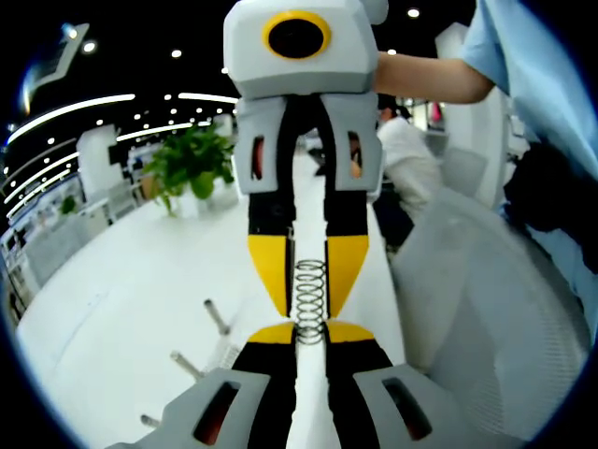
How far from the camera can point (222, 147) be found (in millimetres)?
534

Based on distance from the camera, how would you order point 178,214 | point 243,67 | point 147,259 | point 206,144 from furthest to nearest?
point 178,214 → point 206,144 → point 147,259 → point 243,67

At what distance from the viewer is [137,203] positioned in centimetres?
247.2

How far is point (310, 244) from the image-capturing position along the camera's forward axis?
1.284 ft

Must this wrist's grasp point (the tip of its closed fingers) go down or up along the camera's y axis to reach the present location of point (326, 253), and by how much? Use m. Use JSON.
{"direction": "up", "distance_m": 0.047}

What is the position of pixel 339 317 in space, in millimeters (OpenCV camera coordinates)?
(43, 112, 233)

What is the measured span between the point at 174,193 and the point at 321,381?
630 millimetres

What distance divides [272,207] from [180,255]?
39.9cm

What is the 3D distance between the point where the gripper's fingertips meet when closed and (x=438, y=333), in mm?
171

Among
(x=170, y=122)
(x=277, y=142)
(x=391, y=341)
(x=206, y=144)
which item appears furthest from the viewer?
(x=170, y=122)

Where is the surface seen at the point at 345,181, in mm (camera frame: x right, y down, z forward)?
(19, -23, 94)

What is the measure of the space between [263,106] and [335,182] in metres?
0.061

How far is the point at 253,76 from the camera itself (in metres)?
0.073

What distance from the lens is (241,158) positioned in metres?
0.101

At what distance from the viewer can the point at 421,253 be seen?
0.819 ft

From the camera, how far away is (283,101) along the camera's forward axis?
0.309 ft

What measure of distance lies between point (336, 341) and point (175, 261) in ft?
1.367

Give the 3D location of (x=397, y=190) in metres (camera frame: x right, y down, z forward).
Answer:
(0.461, -0.194, 0.907)

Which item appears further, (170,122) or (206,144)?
(170,122)

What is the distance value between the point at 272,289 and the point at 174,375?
207mm

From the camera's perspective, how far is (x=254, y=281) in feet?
1.008

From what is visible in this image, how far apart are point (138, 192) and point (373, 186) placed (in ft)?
12.873

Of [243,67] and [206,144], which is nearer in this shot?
[243,67]

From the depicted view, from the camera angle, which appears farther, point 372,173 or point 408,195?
point 408,195

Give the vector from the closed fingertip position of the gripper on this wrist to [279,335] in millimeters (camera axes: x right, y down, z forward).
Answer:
(-16, -7, -29)

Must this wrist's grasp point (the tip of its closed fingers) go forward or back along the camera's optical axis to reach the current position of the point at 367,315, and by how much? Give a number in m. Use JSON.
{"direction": "forward", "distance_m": 0.114}

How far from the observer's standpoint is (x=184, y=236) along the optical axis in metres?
0.471
